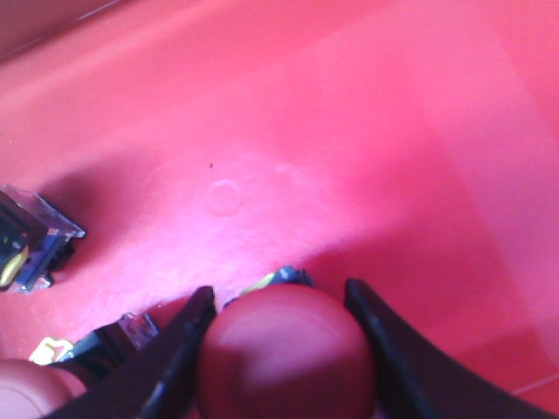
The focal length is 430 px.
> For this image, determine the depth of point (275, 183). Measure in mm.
I'd estimate 183mm.
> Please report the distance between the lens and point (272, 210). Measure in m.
Estimated at 0.181m.
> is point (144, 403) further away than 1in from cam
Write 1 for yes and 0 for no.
1
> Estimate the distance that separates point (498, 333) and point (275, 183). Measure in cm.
10.3cm
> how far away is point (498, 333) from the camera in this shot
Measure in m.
0.161m from the camera.
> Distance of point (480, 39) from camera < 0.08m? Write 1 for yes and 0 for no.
0
